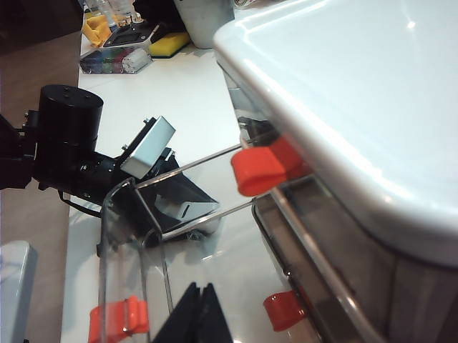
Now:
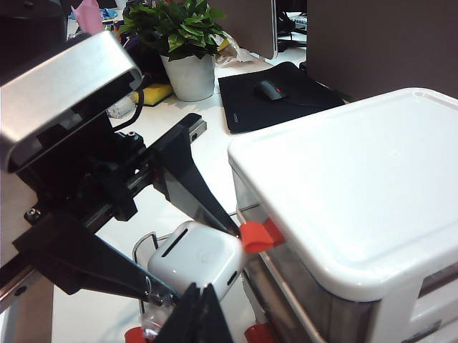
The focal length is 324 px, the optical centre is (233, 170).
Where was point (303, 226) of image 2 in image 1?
[332, 127]
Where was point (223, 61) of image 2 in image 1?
[244, 2]
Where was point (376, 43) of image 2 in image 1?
out of view
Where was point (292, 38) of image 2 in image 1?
out of view
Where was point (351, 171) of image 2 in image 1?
[422, 39]
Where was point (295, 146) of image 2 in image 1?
[320, 21]
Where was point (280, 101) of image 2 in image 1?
hidden
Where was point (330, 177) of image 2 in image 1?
[383, 51]
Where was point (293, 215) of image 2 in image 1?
[313, 113]
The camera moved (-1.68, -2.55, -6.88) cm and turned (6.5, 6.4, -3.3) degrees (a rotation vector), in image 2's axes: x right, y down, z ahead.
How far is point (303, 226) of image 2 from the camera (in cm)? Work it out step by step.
In image 1: (332, 127)
Lens distortion: small
With the camera's turn undone = (332, 127) rotated by (-6.5, -6.4, 3.3) degrees = (294, 169)
Shift in y = 169 - 226 = -57 px
Pixels from centre = 169 - 170 = -1 px
Depth = (focal length * move down - pixels from centre * move ahead) / shift = (324 * (-2.55) - (-1) * (-6.88)) / (-57) = (-826.2 - 6.88) / (-57) = -833.08 / (-57) = 14.6 cm
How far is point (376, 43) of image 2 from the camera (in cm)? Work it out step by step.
In image 1: out of view, so can't triangulate
Estimated depth: about 63.0 cm
